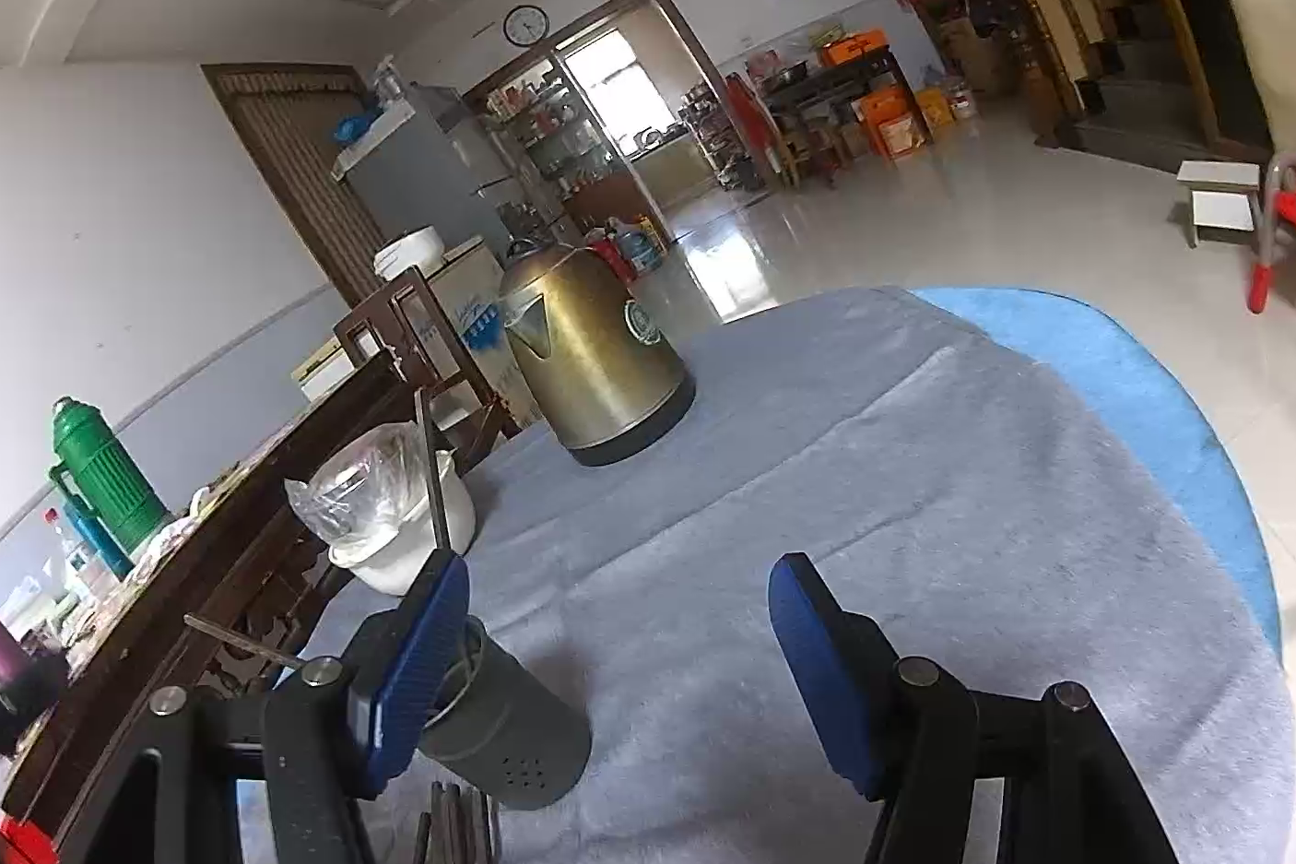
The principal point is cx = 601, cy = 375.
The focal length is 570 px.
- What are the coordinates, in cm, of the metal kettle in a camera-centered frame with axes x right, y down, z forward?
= (-1.0, -3.5, 54.6)
